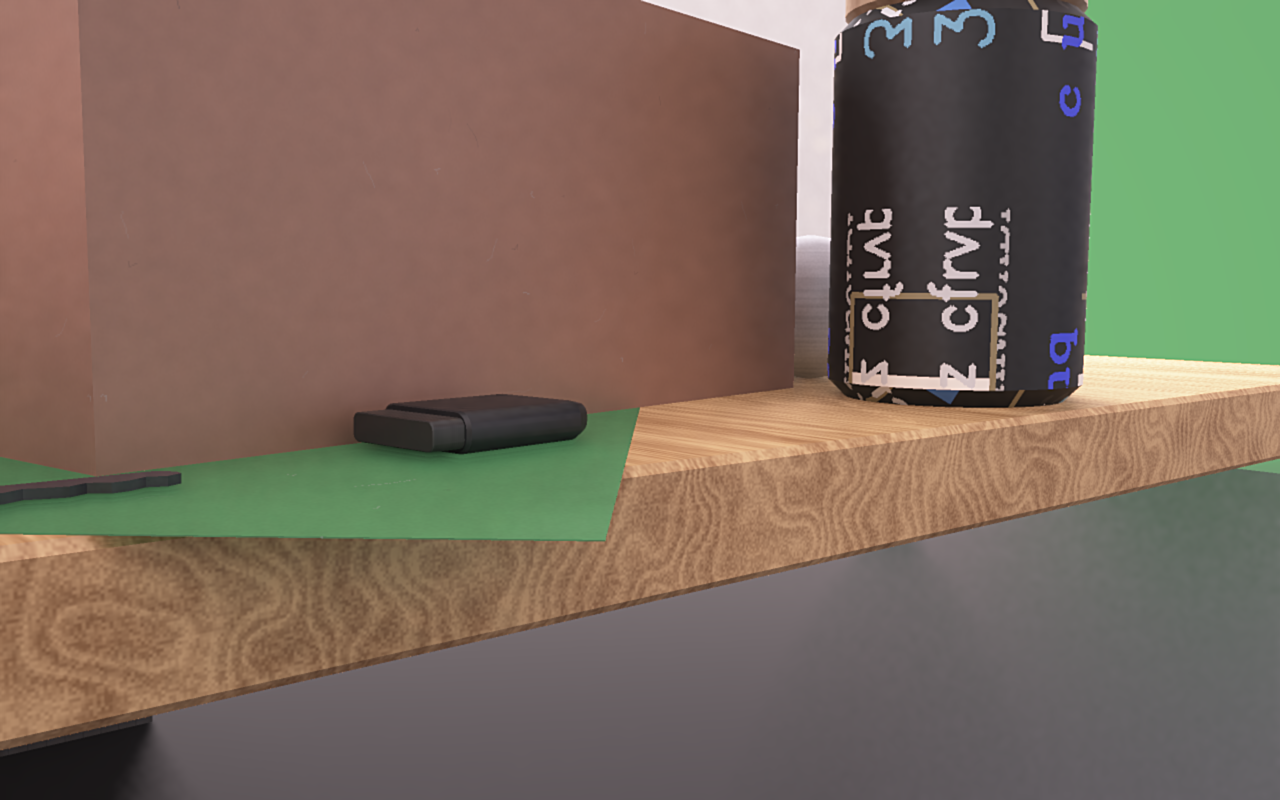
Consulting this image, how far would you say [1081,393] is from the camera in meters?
0.42

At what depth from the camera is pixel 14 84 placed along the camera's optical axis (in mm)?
236

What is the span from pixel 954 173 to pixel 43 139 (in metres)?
0.24

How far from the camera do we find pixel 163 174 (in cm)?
23.5

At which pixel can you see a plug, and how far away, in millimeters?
(471, 423), 256 millimeters

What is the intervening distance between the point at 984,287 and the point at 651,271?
0.10m

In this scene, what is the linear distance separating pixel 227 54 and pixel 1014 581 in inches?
109.88

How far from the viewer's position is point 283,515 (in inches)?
7.51

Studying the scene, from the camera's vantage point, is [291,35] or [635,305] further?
[635,305]

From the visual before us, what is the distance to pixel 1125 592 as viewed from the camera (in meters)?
2.72

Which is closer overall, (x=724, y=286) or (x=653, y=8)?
(x=653, y=8)

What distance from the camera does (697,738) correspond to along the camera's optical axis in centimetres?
183.0

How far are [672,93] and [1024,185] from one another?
10.9 centimetres

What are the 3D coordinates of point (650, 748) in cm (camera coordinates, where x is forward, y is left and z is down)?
(179.0, -1.6, 52.4)

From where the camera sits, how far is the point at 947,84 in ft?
1.16

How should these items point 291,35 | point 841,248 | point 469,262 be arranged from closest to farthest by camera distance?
point 291,35
point 469,262
point 841,248

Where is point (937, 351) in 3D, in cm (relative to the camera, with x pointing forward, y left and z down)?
(36.2, -9.0, -1.5)

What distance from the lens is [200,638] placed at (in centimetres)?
18.7
